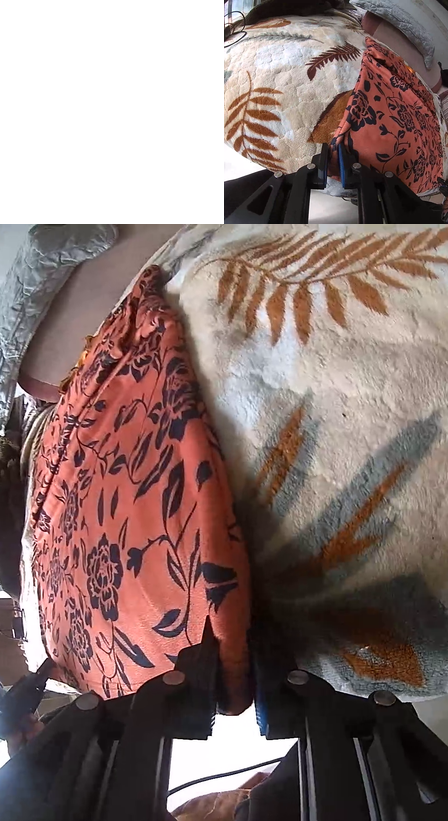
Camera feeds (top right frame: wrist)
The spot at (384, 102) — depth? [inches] 7.5 in from the camera.
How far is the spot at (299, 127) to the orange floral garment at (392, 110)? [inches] About 6.9 in, straight-line.
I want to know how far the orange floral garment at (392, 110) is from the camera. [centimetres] I'd say 19.3 cm.
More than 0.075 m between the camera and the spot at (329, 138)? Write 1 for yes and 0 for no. 1
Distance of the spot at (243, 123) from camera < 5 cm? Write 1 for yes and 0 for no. 0
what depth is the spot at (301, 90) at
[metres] Estimated at 0.138 m.
